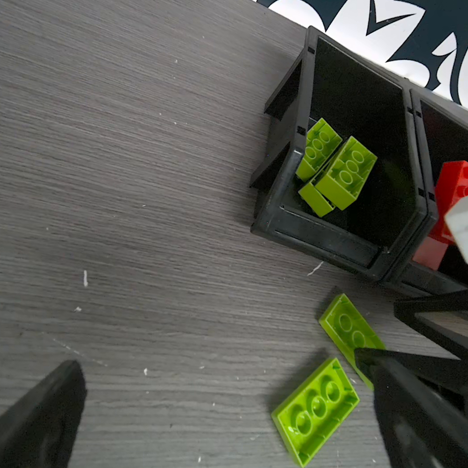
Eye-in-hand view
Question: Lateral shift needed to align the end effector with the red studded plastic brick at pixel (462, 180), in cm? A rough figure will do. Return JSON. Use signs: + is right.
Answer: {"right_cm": 20}

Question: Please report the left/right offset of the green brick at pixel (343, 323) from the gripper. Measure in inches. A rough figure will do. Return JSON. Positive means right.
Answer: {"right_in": 4}

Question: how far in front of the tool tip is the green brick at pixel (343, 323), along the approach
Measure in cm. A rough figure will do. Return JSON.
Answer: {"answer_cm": 12}

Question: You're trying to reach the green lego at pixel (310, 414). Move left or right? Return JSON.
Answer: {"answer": "right"}

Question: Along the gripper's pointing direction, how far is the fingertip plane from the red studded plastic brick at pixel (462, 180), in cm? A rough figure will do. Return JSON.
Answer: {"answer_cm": 17}

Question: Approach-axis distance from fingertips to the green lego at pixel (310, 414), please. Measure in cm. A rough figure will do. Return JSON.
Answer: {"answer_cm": 6}

